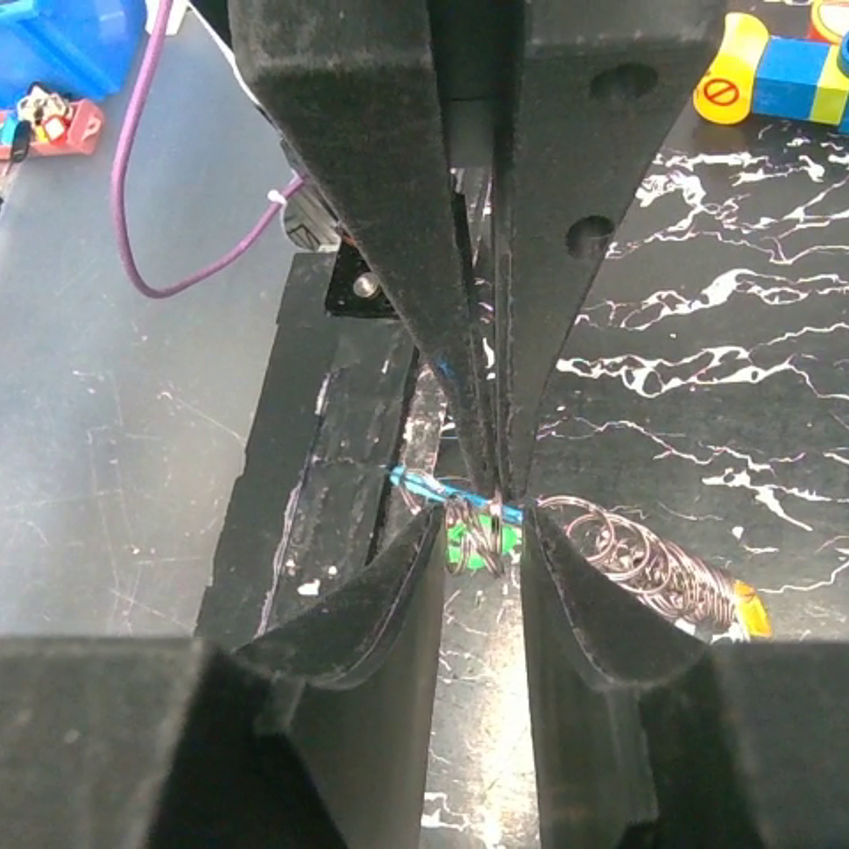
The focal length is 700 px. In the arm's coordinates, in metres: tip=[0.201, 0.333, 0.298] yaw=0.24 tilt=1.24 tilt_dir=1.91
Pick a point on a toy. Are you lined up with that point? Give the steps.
Toy: pixel (761, 75)
Where the gripper would land if it went straight down: (617, 632)
Offset right in the picture ≈ 0.118 m
Offset up in the picture ≈ 0.334 m
Picture right, in the arm's axes = (cos(yaw), sin(yaw)) = (cos(0.24), sin(0.24)) = (0.971, 0.238)
Picture up, in the arm's axes = (-sin(yaw), cos(yaw)) = (-0.238, 0.971)
Move = offset right × picture right + offset up × picture up = 0.118 × (0.971, 0.238) + 0.334 × (-0.238, 0.971) = (0.035, 0.352) m
Target = tip + move = (0.201, 0.333) + (0.035, 0.352) = (0.236, 0.685) m
Length of the move = √(0.035² + 0.352²) = 0.354 m
Lined up (within 0.02 m)? 0.354 ≥ 0.02, so no
